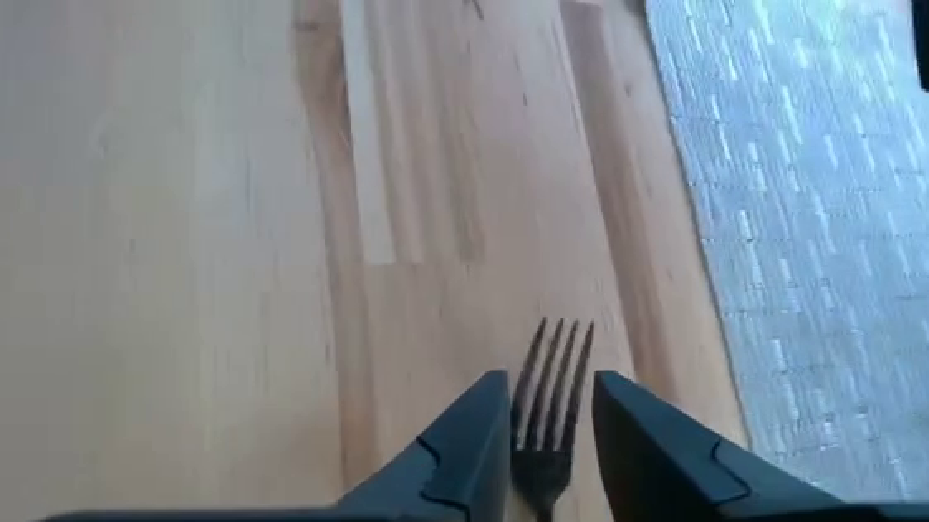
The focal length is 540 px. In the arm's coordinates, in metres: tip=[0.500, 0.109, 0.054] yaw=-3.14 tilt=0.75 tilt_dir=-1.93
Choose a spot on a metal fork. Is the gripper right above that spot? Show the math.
Metal fork: at (542, 446)
Spot straight below the gripper: (483, 421)
Offset right in the picture: about 0.018 m
Offset up in the picture: about -0.007 m
Picture right, in the arm's axes = (cos(yaw), sin(yaw)) = (cos(-3.14), sin(-3.14)) = (-1.000, -0.002)
Picture up, in the arm's axes = (-sin(yaw), cos(yaw)) = (0.002, -1.000)
Move = offset right * picture right + offset up * picture up = 0.018 * (-1.000, -0.002) + (-0.007) * (0.002, -1.000) = (-0.018, 0.007) m
Goal = tip + move = (0.500, 0.109) + (-0.018, 0.007) = (0.482, 0.116) m
Length of the move = sqrt((-0.018)^2 + 0.007^2) = 0.019 m
Lined up (within 0.02 m)? 0.019 < 0.02, so yes
